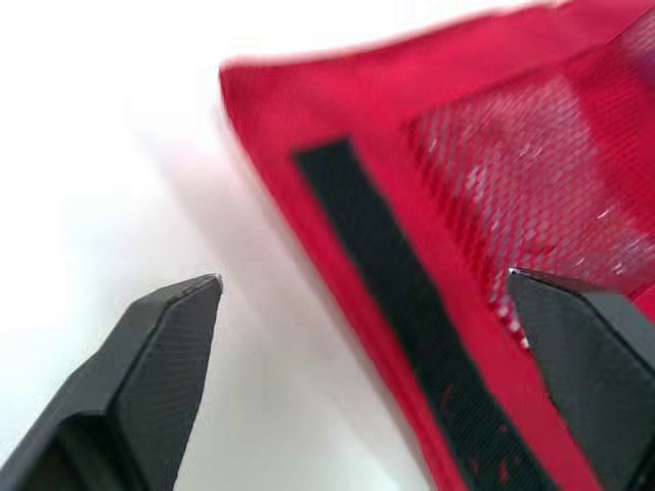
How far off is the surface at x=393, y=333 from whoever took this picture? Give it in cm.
11.9
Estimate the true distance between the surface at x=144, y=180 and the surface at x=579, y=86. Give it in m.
0.176
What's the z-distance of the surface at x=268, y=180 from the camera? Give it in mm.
122
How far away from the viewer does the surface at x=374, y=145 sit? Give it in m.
0.133
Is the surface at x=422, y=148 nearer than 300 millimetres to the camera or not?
yes
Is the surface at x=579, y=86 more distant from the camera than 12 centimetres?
yes
